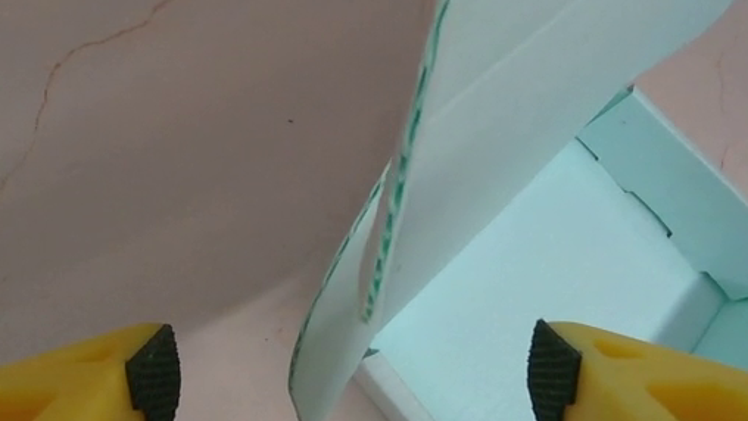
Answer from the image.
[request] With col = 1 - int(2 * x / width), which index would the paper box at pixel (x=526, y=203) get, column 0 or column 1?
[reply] Column 0
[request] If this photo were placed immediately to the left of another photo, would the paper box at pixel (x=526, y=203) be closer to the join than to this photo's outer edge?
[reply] Yes
